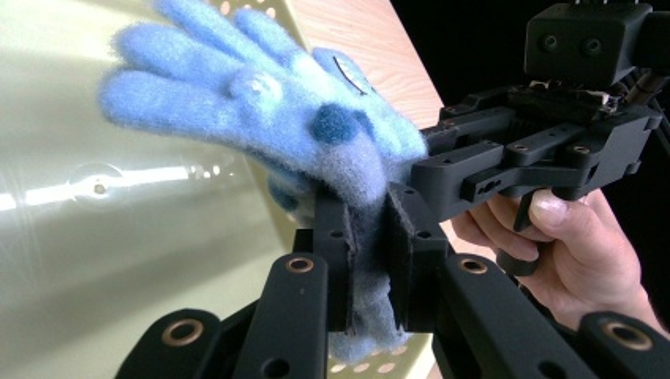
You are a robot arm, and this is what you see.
Please estimate how far the point at x=334, y=199 lies from the point at x=305, y=270. (in m) Answer in JSON.
=> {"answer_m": 0.029}
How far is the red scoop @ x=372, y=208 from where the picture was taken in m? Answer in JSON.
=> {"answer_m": null}
Camera distance of the glove @ x=261, y=103 in m? Answer in JSON.
=> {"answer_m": 0.084}
